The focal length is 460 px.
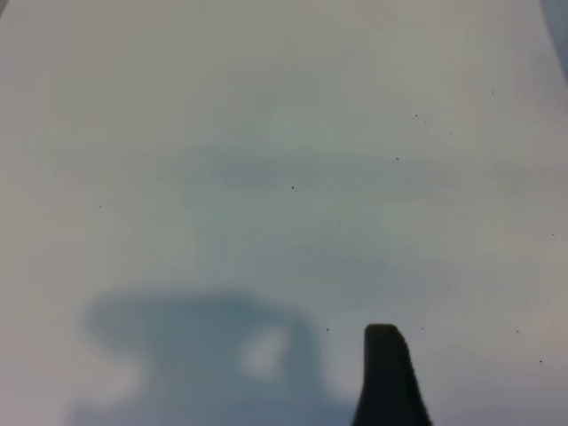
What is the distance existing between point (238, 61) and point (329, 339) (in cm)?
15.2

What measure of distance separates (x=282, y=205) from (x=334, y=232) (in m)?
0.028

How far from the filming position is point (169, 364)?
19.7 centimetres

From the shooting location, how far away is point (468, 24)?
0.265 meters

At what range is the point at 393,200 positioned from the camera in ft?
0.750

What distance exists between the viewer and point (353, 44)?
0.257 metres

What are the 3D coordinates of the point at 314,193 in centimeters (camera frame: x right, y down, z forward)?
(1.2, -0.4, 22.7)

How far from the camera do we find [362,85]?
9.79 inches

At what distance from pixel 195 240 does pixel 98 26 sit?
13.4 centimetres

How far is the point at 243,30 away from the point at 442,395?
0.208 metres

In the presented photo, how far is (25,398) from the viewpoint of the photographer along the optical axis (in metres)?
0.189

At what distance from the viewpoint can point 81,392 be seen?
7.51 inches

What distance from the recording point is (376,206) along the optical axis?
227 mm

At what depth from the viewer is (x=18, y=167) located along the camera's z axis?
223 mm

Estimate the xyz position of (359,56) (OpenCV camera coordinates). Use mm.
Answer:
(39, -80, 255)

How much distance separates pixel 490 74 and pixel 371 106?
7.1cm

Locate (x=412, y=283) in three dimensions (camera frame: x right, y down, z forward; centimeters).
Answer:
(5.7, 3.8, 21.4)

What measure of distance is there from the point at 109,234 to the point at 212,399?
0.088 meters
